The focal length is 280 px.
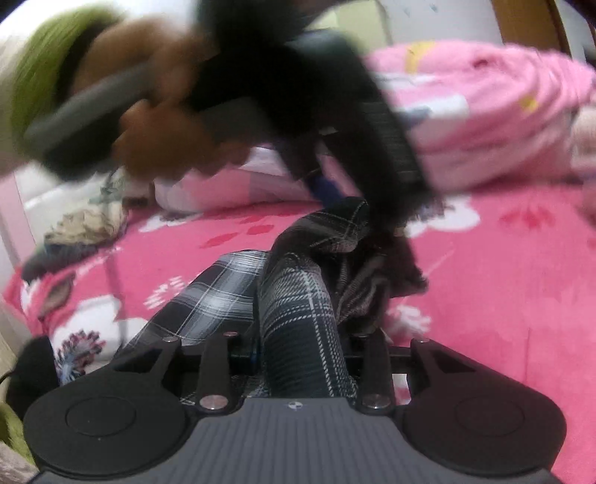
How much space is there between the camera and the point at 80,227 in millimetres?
558

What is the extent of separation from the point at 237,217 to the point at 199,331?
40.7cm

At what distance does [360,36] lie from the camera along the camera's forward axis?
1606 millimetres

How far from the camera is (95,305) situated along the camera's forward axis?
32.1cm

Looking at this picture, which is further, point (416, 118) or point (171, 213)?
point (171, 213)

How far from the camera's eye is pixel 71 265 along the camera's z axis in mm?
513

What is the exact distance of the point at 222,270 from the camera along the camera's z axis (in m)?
0.278

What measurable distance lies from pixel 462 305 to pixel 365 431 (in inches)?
7.91

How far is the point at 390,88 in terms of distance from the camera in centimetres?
45.4

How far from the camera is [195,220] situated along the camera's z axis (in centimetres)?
63.8

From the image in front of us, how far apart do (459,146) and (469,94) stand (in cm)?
10.3

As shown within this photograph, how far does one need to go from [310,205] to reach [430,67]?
0.415 m

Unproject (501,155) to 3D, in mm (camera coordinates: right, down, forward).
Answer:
(384, -190, 390)

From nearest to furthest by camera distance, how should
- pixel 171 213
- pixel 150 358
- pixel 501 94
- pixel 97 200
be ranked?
1. pixel 150 358
2. pixel 501 94
3. pixel 171 213
4. pixel 97 200

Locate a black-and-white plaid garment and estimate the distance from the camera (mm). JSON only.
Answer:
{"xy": [298, 298], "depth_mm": 96}

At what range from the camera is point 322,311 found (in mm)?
92

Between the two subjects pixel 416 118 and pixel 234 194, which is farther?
pixel 234 194

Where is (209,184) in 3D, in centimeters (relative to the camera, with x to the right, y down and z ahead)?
(-19.6, -16.1, 58.2)
